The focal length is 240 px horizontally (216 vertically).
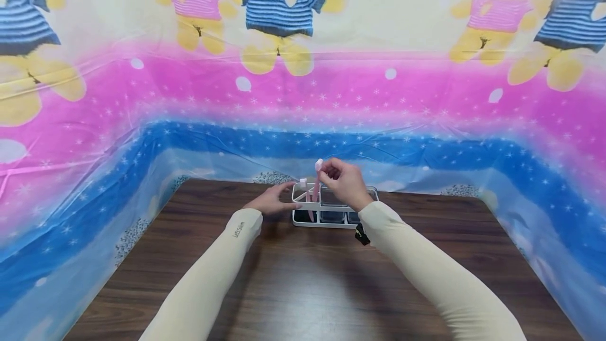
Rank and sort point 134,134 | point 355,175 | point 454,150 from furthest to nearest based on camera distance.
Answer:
point 454,150 → point 134,134 → point 355,175

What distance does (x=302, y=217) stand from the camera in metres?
0.671

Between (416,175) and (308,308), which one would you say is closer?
(308,308)

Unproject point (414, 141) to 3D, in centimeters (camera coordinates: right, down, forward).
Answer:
(30.9, -9.8, 68.2)

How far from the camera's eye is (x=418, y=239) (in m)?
0.370

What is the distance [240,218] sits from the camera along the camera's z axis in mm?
464

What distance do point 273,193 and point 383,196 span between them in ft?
1.309

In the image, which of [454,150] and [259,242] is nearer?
[259,242]

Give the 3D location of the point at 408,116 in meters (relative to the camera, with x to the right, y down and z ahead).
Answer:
(0.274, -0.167, 0.641)

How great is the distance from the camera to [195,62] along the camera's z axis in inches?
22.41

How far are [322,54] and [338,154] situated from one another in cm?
30.6

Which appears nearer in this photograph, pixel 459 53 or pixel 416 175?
pixel 459 53

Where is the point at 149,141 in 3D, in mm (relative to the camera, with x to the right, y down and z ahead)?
(-436, -93, 654)

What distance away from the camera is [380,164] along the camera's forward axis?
0.738 metres

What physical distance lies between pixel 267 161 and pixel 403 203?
1.479 feet

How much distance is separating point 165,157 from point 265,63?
1.493 feet

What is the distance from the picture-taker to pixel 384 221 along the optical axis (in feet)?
1.299

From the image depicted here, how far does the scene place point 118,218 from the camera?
20.98 inches

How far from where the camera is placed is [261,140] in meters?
0.690

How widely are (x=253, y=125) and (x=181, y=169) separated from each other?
32.5 centimetres

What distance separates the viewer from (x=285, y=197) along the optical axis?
68.4 centimetres

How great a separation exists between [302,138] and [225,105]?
229 millimetres

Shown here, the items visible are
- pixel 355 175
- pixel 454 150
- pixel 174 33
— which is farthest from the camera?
pixel 454 150
